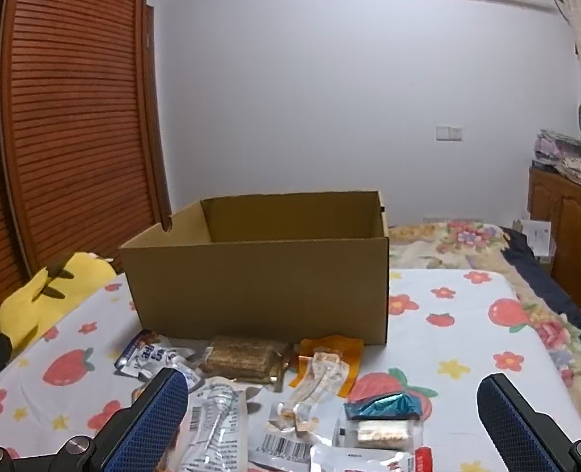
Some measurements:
Where along the depth axis is the spot at pixel (338, 46), counting from the camera? [cm]
Answer:
194 centimeters
quick q: the spot at pixel (577, 20) farther from cam than the spot at pixel (217, 345)? Answer yes or no.
Answer:
Yes
Which is nearer to us in this shot, the spot at pixel (297, 70) or the spot at pixel (196, 270)?
Answer:
The spot at pixel (196, 270)
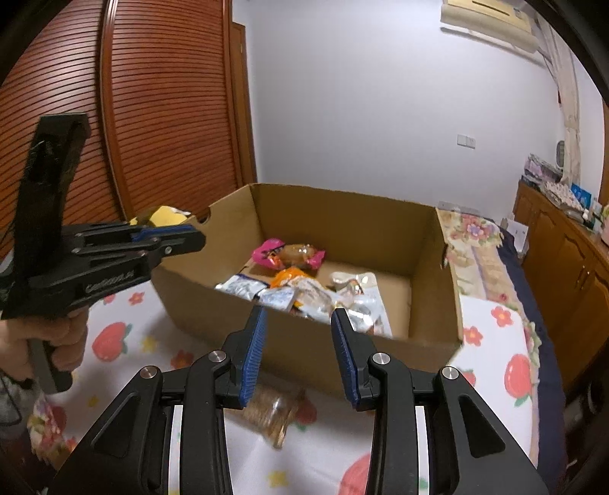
Where along the depth axis is the spot at pixel (352, 159), counting from the camera? [cm]
Answer:
188 centimeters
quick q: the spot at pixel (254, 59) farther from cam than the spot at pixel (354, 446)? Answer yes or no.
Answer:
Yes
Which is nearer to us in this shot, the spot at pixel (443, 377) or the spot at pixel (259, 318)?
Answer:
The spot at pixel (443, 377)
